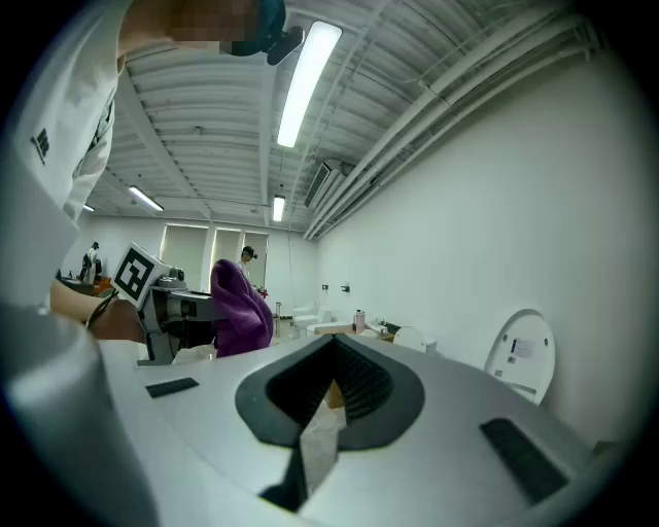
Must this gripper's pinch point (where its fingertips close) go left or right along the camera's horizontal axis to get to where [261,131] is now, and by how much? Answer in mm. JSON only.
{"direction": "left", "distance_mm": 751}

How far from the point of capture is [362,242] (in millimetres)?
2396

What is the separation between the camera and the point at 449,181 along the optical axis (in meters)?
1.106

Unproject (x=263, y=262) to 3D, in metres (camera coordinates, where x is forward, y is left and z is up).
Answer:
(4.125, 1.956, -0.086)

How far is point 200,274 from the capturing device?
3372mm

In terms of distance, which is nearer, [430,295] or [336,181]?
[430,295]

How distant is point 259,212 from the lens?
3649 millimetres

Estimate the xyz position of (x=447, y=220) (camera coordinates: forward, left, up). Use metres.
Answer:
(1.147, -0.986, 0.338)

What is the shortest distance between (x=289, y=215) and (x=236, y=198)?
1.380 metres

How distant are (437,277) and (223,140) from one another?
2.863 m

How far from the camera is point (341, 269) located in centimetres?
302.4

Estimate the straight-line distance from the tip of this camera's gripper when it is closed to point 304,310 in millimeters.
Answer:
3567

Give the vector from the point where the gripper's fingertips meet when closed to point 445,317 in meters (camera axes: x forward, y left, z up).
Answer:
(0.976, -0.935, -0.425)

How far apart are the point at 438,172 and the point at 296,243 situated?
12.850 feet

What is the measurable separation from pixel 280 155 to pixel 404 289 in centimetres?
231.5

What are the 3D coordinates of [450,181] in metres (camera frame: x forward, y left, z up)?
(1.099, -1.038, 0.694)

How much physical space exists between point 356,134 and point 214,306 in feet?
6.883

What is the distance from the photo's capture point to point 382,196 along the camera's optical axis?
2.011m

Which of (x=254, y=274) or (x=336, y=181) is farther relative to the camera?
(x=254, y=274)

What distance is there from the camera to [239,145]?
1583mm

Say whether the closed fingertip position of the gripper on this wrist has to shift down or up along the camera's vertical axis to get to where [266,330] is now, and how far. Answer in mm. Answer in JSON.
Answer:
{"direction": "down", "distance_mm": 58}

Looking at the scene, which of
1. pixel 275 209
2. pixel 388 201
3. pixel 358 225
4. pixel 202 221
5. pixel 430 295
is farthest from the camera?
pixel 202 221

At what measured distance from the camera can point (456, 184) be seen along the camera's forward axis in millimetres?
1048

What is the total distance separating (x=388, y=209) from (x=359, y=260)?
911 millimetres

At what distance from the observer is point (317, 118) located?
1.142m

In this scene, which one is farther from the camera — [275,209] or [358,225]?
[275,209]

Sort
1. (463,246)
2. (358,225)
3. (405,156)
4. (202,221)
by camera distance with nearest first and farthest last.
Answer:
(463,246) → (405,156) → (358,225) → (202,221)
